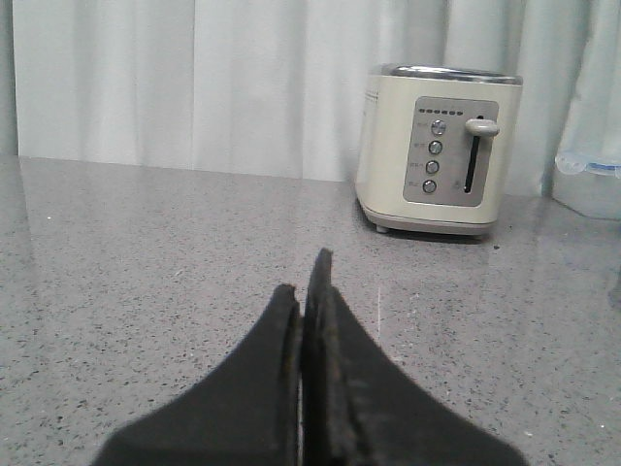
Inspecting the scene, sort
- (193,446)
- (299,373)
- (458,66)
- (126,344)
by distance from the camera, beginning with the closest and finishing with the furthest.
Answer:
(193,446) < (299,373) < (126,344) < (458,66)

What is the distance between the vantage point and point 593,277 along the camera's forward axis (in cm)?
45.5

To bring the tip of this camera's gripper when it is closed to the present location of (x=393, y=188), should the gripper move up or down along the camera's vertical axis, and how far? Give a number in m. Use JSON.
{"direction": "up", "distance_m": 0.059}

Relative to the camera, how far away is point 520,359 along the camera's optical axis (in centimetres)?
31.4

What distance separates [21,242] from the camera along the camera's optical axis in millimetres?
448

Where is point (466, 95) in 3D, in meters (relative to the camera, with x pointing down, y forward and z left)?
(-0.115, 0.470, -0.152)

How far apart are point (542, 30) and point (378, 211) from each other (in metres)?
0.394

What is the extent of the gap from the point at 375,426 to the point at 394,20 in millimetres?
718

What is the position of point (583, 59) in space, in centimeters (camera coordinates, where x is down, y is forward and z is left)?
(-22.4, 70.4, -39.8)

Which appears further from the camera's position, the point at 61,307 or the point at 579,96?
the point at 579,96

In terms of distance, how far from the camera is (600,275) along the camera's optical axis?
1.514 feet

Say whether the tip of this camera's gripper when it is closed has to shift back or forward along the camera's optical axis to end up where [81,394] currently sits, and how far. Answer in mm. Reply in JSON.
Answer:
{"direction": "forward", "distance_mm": 138}

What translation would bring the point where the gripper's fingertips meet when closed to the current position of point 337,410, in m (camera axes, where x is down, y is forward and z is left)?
(-0.007, -0.052, -0.004)

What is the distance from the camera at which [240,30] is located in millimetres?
704

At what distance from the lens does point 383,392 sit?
0.227ft

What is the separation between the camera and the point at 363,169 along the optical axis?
1.916ft

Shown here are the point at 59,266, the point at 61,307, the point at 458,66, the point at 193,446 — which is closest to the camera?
the point at 193,446

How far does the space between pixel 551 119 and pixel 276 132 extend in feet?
1.376

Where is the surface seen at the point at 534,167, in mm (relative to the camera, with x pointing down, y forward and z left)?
(-72, 752, -348)

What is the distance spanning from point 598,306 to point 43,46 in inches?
30.52

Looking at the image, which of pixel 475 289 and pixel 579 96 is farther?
pixel 579 96

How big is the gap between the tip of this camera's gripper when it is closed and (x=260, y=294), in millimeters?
264

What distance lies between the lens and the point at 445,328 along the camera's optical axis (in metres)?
0.344

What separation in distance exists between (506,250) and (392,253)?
130 mm

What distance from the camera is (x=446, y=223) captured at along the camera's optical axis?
50.8cm

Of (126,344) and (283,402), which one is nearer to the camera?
(283,402)

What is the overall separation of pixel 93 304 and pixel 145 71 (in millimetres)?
480
